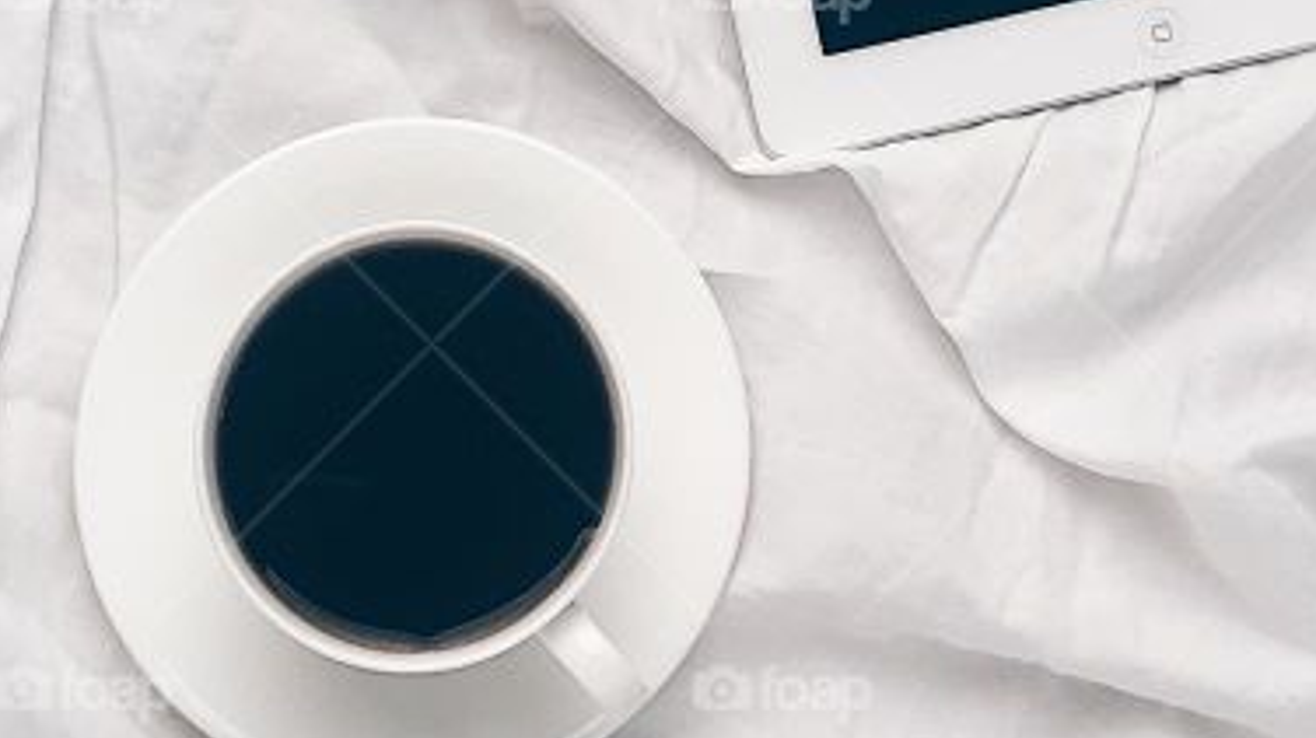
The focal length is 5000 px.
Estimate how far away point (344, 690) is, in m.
1.07
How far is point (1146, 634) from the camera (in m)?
1.11
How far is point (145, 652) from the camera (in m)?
1.08
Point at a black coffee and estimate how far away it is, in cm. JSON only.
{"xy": [414, 442], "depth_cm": 104.6}
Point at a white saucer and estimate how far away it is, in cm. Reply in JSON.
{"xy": [544, 645], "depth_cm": 106.7}
